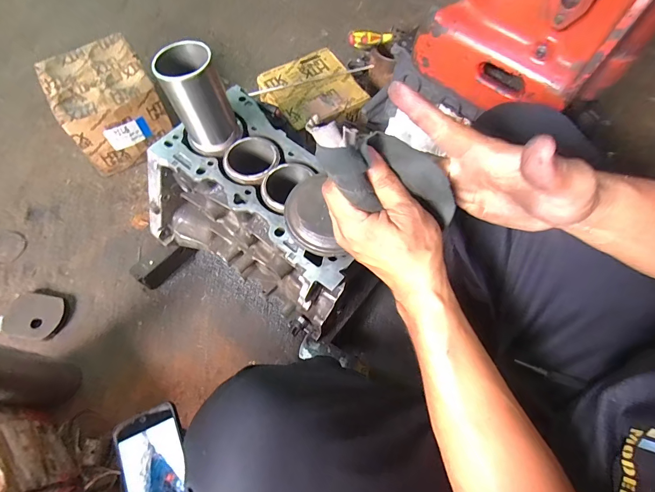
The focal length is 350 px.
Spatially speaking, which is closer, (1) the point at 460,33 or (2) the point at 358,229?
(2) the point at 358,229

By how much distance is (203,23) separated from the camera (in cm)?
109.0

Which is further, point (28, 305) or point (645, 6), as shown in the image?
point (28, 305)

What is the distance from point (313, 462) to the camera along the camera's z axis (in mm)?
253

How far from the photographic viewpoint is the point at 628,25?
1.361 ft

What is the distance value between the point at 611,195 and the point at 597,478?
216mm

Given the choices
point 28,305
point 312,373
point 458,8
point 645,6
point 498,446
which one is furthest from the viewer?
point 28,305

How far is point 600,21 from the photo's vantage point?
0.437 m

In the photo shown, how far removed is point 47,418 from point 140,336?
18.5cm

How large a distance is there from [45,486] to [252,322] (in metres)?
0.383

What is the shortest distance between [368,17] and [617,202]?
1109 millimetres

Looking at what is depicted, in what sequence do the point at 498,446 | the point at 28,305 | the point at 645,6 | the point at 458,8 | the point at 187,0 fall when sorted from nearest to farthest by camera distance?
the point at 498,446, the point at 645,6, the point at 458,8, the point at 28,305, the point at 187,0

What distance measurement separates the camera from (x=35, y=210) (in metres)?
0.810

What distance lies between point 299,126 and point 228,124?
0.209 m

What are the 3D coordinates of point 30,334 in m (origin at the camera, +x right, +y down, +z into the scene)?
(-0.573, 0.170, 0.683)

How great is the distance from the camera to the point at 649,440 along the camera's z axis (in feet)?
0.741

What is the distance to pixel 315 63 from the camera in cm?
79.5

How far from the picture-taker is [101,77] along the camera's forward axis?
75.8cm

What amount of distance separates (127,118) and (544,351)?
85.6 cm

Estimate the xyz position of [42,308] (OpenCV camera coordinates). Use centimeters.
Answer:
(-56.3, 12.4, 70.0)

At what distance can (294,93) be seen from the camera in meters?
0.752

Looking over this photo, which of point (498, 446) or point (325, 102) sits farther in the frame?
point (325, 102)

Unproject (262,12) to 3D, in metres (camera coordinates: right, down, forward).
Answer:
(-0.212, -0.763, 1.157)
